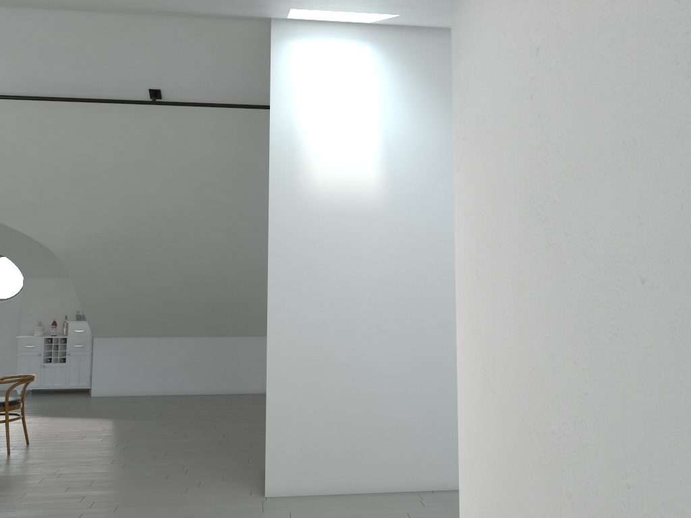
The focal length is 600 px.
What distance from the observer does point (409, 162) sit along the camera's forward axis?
4.98 m

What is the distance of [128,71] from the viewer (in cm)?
598

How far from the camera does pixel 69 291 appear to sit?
10.1 meters

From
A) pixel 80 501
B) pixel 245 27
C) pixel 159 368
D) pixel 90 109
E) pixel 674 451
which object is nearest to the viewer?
pixel 674 451

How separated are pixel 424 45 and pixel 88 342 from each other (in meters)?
7.33

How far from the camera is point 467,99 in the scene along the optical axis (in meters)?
1.93

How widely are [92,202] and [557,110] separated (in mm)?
6904

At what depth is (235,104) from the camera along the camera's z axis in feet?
20.3

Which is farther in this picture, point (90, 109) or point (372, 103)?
point (90, 109)

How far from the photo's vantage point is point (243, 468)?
211 inches

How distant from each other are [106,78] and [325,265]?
3134 mm

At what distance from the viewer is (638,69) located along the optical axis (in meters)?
1.03

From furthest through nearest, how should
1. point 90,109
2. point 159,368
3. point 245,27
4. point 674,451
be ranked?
point 159,368 → point 90,109 → point 245,27 → point 674,451

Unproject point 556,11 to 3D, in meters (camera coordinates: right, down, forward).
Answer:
(0.47, -0.51, 1.33)

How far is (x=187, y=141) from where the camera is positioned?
21.9 feet

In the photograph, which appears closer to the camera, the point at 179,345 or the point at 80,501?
the point at 80,501

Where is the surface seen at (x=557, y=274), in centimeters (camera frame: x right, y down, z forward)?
(46, 7, 131)

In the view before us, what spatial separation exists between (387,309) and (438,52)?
2.23m

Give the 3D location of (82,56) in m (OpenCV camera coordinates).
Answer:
(-2.56, -1.80, 5.82)

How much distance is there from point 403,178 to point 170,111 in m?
2.86

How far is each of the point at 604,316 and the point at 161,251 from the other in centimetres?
748

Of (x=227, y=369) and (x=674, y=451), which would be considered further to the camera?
(x=227, y=369)

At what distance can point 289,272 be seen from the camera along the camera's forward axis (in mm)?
4778
